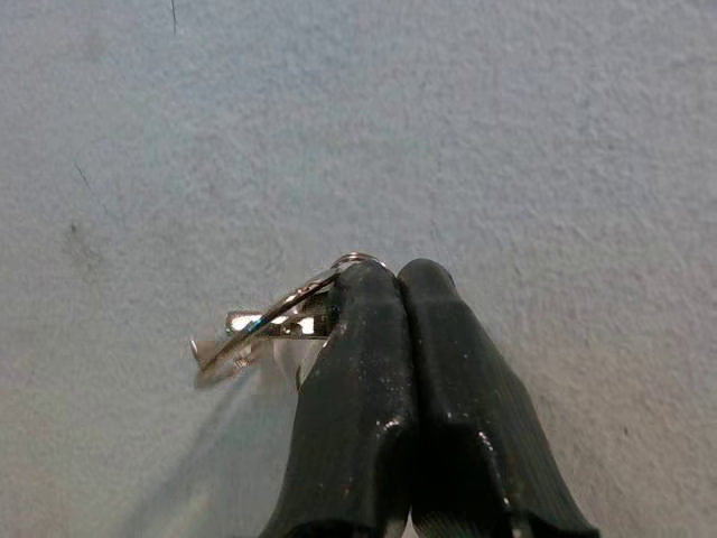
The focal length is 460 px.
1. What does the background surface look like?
It is a pale, greyish surface with a slightly rough texture and a few small dark marks.
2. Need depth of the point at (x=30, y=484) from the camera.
0.17 m
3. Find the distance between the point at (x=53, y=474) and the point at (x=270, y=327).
0.11 m
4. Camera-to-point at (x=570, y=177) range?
0.10 m
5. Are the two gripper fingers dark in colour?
Yes, they are.
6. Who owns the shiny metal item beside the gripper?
The photo can't tell me that.
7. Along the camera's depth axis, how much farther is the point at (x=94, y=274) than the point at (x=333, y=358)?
0.09 m
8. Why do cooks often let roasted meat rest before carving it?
Resting helps the meat hold on to its juices, so less runs out when it is cut.
